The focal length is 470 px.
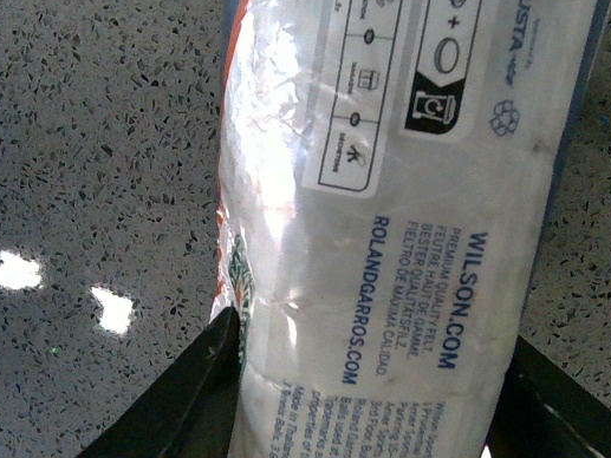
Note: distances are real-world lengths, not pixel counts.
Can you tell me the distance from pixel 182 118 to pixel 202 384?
93mm

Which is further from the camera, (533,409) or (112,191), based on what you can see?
(112,191)

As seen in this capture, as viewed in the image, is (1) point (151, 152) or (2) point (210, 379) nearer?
(2) point (210, 379)

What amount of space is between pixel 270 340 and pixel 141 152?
0.318ft

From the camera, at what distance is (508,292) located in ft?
0.215

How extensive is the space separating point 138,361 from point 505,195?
137 mm

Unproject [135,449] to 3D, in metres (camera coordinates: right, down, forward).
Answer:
(-0.022, 0.029, 0.062)

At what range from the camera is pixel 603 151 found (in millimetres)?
124

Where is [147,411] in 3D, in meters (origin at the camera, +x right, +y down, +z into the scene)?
(-0.023, 0.026, 0.068)

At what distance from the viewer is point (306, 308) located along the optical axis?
0.068m

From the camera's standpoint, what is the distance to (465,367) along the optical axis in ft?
0.220

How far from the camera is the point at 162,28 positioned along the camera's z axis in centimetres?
13.8

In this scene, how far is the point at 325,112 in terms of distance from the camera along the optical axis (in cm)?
6.4

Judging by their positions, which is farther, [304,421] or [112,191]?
[112,191]

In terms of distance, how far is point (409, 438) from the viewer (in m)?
0.069

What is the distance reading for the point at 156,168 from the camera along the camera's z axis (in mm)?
146

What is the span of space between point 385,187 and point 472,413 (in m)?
0.037
